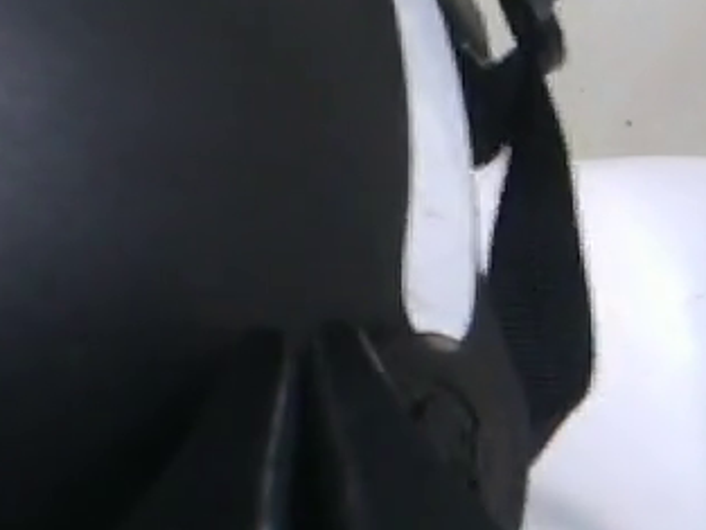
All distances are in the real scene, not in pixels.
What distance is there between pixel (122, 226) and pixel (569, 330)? 114 mm
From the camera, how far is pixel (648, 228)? 329 mm
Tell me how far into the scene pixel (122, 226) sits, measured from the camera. 110 mm
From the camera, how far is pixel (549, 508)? 316 mm
